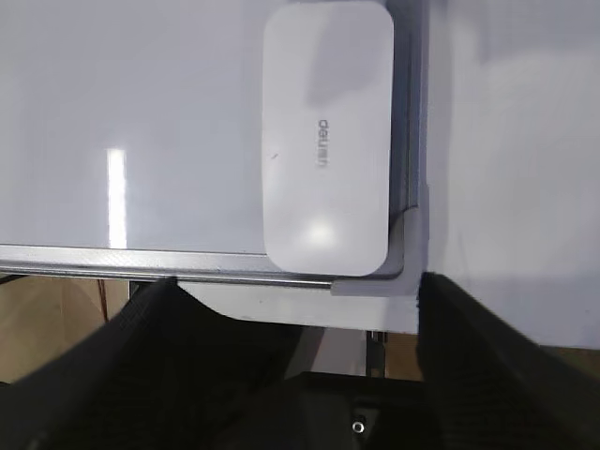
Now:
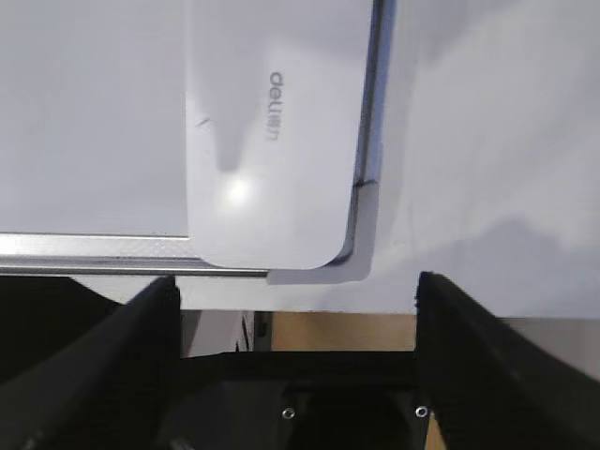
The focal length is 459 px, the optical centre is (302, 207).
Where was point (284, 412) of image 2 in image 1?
[354, 426]
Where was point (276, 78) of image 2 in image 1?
[323, 123]
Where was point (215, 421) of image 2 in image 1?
[293, 431]
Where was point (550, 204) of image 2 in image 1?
out of view
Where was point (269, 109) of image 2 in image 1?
[318, 144]
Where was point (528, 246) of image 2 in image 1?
[583, 271]
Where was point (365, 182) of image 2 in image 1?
[408, 206]
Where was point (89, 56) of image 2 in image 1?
[205, 123]
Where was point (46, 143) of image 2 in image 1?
[174, 185]
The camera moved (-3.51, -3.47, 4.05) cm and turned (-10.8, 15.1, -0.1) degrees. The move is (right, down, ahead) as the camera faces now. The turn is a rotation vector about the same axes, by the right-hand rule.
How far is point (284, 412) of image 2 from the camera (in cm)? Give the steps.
In image 1: (354, 426)
Lens distortion: small
Without the rotation = (354, 426) rotated by (10.8, -15.1, 0.1) degrees = (232, 328)
Parallax in y = 328 - 412 = -84 px
Pixels from centre = 328 - 207 = 121 px
Depth = (focal length * move down - pixels from centre * move ahead) / parallax = (459 * (-3.47) - 121 * 4.05) / (-84) = (-1592.73 - 490.05) / (-84) = -2082.78 / (-84) = 24.8 cm
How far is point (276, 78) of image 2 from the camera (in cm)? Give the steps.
In image 1: (323, 123)
Lens distortion: small
Without the rotation = (323, 123) rotated by (10.8, -15.1, 0.1) degrees = (198, 25)
Parallax in x = 198 - 276 = -78 px
Pixels from centre = 198 - 302 = -104 px
Depth = (focal length * move right - pixels from centre * move ahead) / parallax = (459 * (-3.51) - (-104) * 4.05) / (-78) = (-1611.09 - (-421.2)) / (-78) = -1189.89 / (-78) = 15.3 cm
